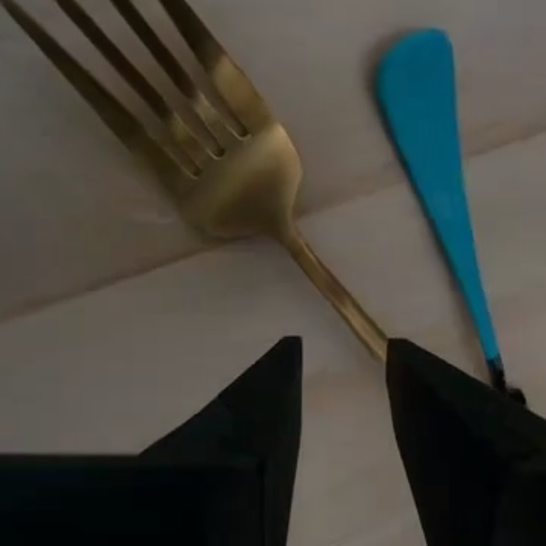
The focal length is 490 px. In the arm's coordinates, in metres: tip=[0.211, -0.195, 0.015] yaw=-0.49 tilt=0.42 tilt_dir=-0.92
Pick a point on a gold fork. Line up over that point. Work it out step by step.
Gold fork: pixel (223, 158)
Where the gripper would land: (301, 295)
Offset right in the picture: about -0.018 m
Offset up in the picture: about 0.040 m
Picture right, in the arm's axes = (cos(yaw), sin(yaw)) = (cos(-0.49), sin(-0.49)) = (0.882, -0.471)
Picture up, in the arm's axes = (-sin(yaw), cos(yaw)) = (0.471, 0.882)
Move = offset right * picture right + offset up * picture up = -0.018 * (0.882, -0.471) + 0.040 * (0.471, 0.882) = (0.003, 0.044) m
New position = tip + move = (0.211, -0.195) + (0.003, 0.044) = (0.214, -0.151) m
Distance to move = sqrt(0.003^2 + 0.044^2) = 0.044 m
Already lined up (within 0.02 m)? 0.044 >= 0.02, so no
